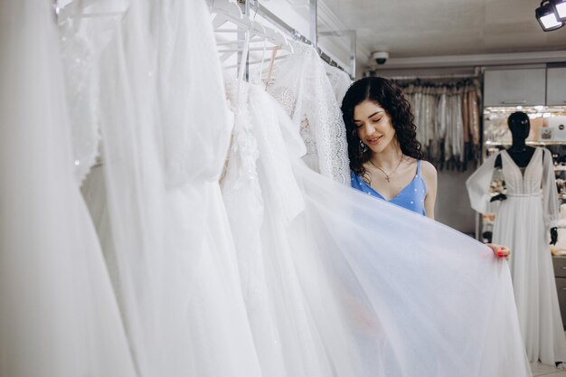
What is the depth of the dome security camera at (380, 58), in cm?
542.2
